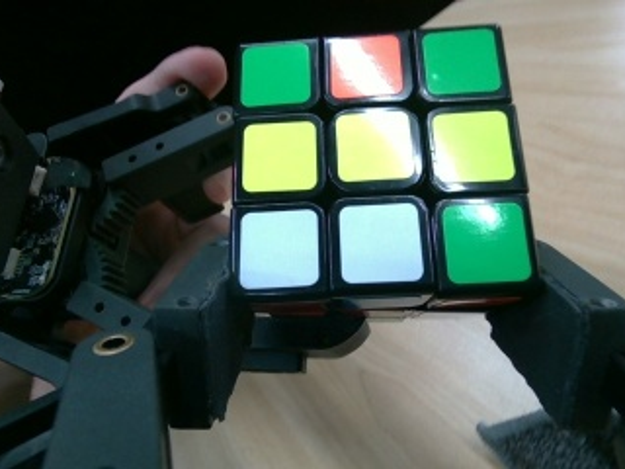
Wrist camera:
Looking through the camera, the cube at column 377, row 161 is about 8cm away.
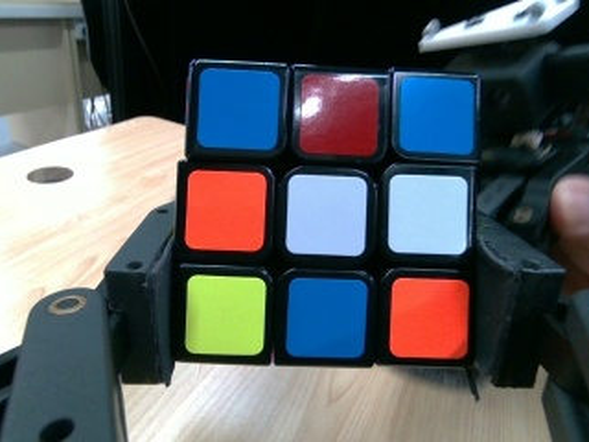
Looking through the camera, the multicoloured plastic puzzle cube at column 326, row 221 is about 8cm away.
